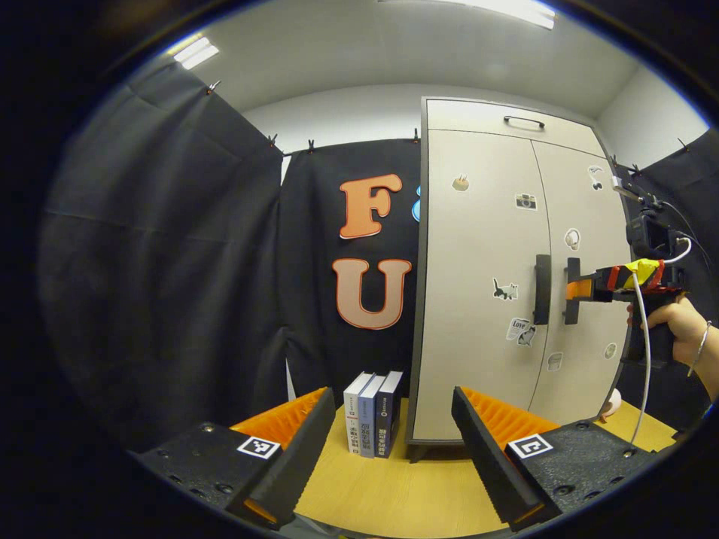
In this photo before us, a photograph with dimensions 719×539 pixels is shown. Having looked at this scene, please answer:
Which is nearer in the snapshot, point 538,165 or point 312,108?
point 538,165

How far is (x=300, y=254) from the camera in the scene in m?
1.23

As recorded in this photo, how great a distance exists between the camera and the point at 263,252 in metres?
1.17

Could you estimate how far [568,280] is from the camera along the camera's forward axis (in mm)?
351

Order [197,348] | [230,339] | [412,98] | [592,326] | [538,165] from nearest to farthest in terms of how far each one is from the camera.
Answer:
1. [592,326]
2. [538,165]
3. [197,348]
4. [230,339]
5. [412,98]

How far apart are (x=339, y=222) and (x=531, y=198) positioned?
2.960ft

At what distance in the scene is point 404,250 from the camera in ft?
3.53

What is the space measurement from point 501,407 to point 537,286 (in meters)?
0.39

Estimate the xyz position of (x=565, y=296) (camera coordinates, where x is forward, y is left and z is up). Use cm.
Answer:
(36.7, -42.8, -6.4)

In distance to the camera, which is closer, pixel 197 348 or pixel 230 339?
pixel 197 348

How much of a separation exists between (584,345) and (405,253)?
2.767 feet

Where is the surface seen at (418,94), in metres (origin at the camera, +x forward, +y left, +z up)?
(1.408, -0.401, 1.612)

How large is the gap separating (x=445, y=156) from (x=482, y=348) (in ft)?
1.65

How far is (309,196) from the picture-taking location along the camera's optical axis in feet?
4.12

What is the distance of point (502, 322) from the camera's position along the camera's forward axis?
414 millimetres

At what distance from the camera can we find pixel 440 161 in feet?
1.61

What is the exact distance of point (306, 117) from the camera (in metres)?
1.57

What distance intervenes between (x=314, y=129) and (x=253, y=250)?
3.848 ft

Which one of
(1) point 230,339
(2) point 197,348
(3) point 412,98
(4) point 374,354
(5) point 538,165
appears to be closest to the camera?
(5) point 538,165

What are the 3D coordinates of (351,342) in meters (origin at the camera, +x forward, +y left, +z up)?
(1.148, 0.045, -0.413)

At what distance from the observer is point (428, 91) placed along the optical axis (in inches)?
55.75

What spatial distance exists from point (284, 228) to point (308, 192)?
0.26 m

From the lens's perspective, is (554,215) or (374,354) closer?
(554,215)
